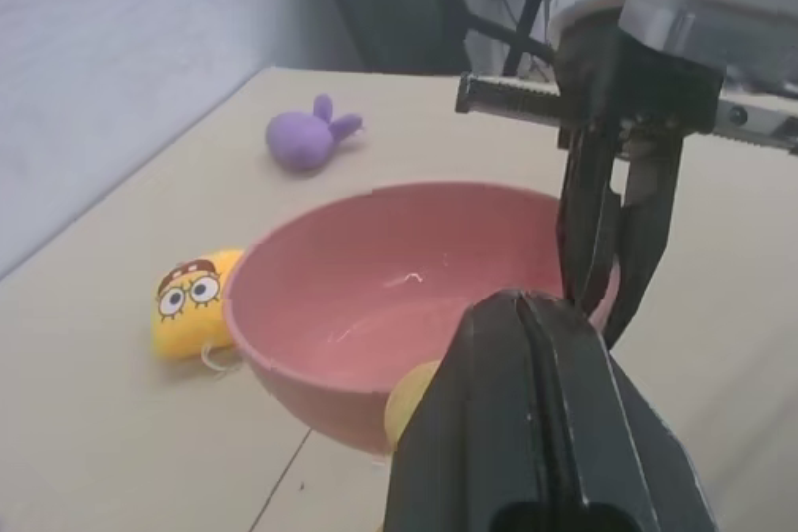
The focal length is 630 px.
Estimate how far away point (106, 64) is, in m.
0.655
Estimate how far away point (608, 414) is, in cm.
6.5
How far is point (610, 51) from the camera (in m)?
0.163
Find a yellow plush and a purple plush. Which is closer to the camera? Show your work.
Yellow plush: pixel (189, 311), depth ≈ 41.7 cm
Purple plush: pixel (307, 141), depth ≈ 61.9 cm
Compare the depths: 41.7 < 61.9
Closer: yellow plush
